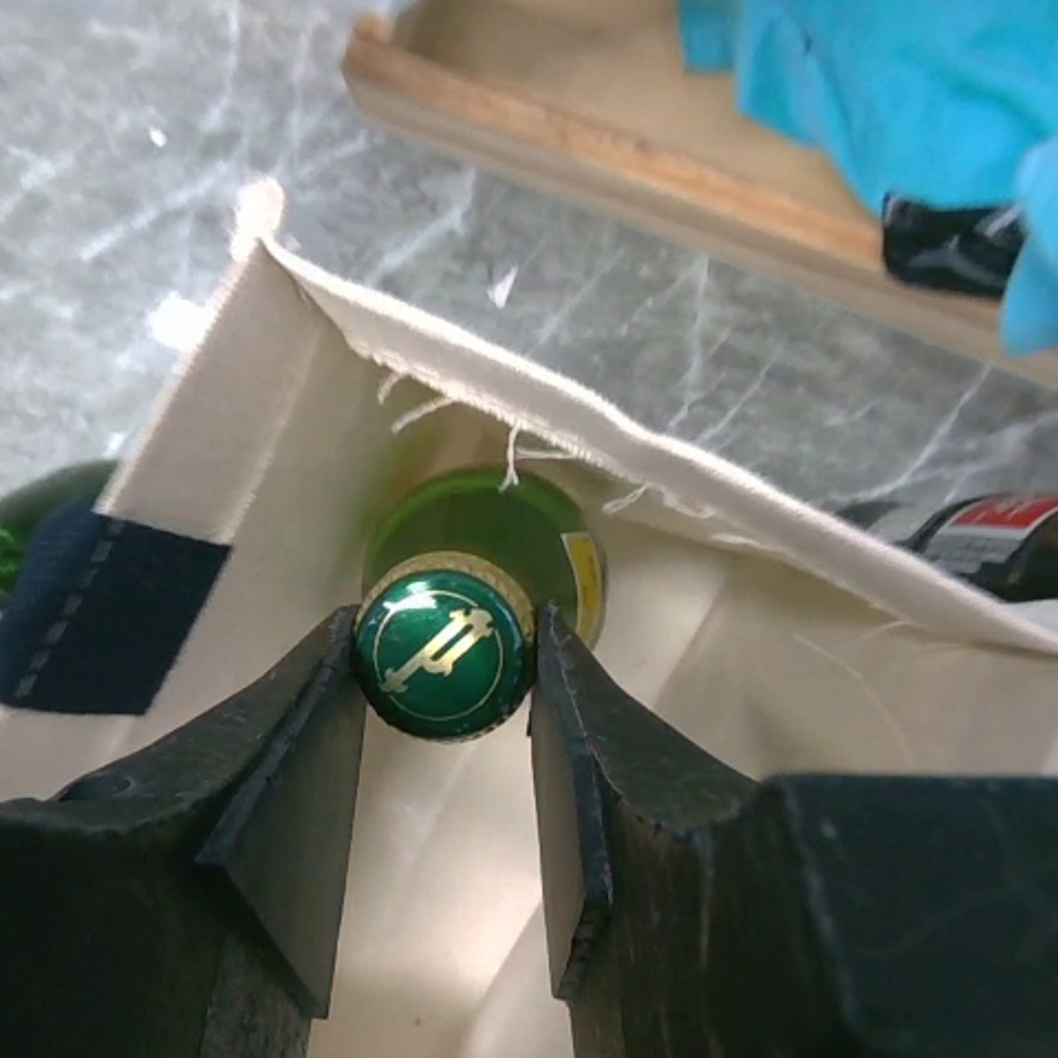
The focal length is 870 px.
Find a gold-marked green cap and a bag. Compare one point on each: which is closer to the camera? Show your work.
Gold-marked green cap: at (444, 640), depth ≈ 12.6 cm
Bag: at (728, 651), depth ≈ 32.1 cm
Comparison: 12.6 < 32.1
Closer to the camera: gold-marked green cap
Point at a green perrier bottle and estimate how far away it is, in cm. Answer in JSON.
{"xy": [424, 589], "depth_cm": 12.7}
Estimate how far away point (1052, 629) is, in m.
0.132
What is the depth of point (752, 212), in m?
0.333
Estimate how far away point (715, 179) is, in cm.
33.4
